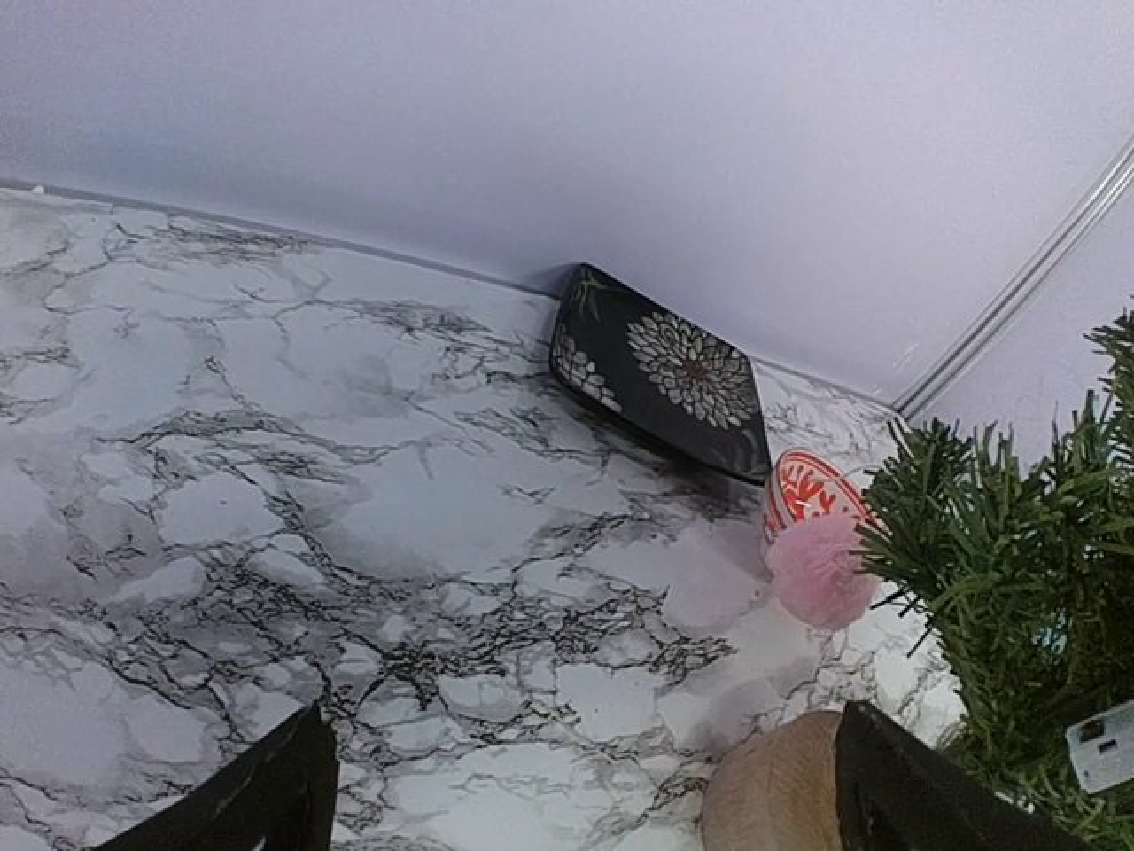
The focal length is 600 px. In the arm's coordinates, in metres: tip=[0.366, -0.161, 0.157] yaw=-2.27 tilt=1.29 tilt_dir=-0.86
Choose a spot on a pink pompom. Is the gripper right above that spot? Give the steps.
Pink pompom: pixel (805, 568)
Where the gripper would land: (388, 837)
Error right in the image: about 0.197 m
Error up in the image: about 0.151 m
Image right, in the arm's axes = (cos(yaw), sin(yaw)) = (cos(-2.27), sin(-2.27)) = (-0.644, -0.765)
Image up, in the arm's axes = (-sin(yaw), cos(yaw)) = (0.765, -0.644)
Move = error right * image right + error up * image up = 0.197 * (-0.644, -0.765) + 0.151 * (0.765, -0.644) = (-0.011, -0.248) m
Goal = tip + move = (0.366, -0.161) + (-0.011, -0.248) = (0.355, -0.409) m
Distance to move = sqrt((-0.011)^2 + (-0.248)^2) = 0.248 m
Lined up (within 0.02 m)? 0.248 >= 0.02, so no
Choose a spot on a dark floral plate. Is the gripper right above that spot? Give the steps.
Dark floral plate: pixel (631, 359)
Where the gripper would land: (388, 837)
Error right in the image: about 0.126 m
Error up in the image: about 0.367 m
Image right, in the arm's axes = (cos(yaw), sin(yaw)) = (cos(-2.27), sin(-2.27)) = (-0.644, -0.765)
Image up, in the arm's axes = (-sin(yaw), cos(yaw)) = (0.765, -0.644)
Move = error right * image right + error up * image up = 0.126 * (-0.644, -0.765) + 0.367 * (0.765, -0.644) = (0.200, -0.333) m
Goal = tip + move = (0.366, -0.161) + (0.200, -0.333) = (0.566, -0.494) m
Distance to move = sqrt(0.200^2 + (-0.333)^2) = 0.388 m
Lined up (within 0.02 m)? 0.388 >= 0.02, so no
